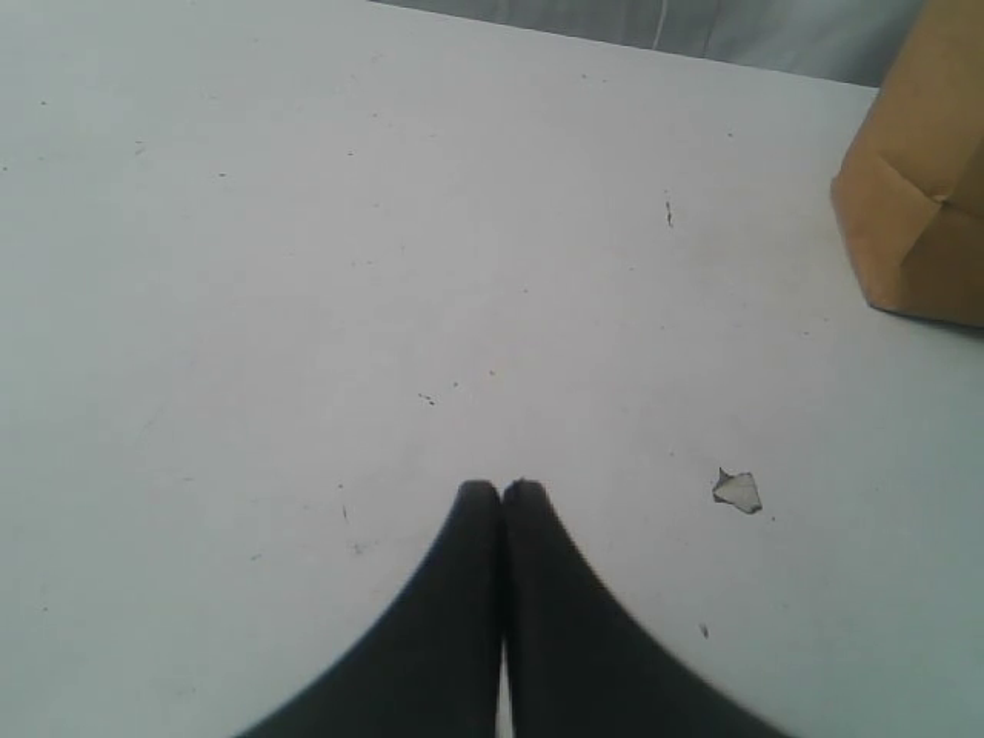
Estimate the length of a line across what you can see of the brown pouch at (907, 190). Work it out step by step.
Real size: about 16.3 cm
Edges: (907, 39), (907, 312)
Apparent size = 312 - 39 = 273 px
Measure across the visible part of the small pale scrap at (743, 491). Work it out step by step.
Real size: about 1.7 cm
Edges: (718, 481), (758, 497)
Apparent size = sqrt((758 - 718)^2 + (497 - 481)^2) = 43 px
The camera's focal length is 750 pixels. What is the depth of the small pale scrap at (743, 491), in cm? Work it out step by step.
Distance from the camera = focal length * real size / apparent size = 750 * 1.7 / 43 = 29.7 cm
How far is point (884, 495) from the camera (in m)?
0.329
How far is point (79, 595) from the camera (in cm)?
25.1
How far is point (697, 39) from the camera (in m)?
0.748
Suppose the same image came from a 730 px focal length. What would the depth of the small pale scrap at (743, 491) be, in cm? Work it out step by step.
Distance from the camera = focal length * real size / apparent size = 730 * 1.7 / 43 = 28.9 cm
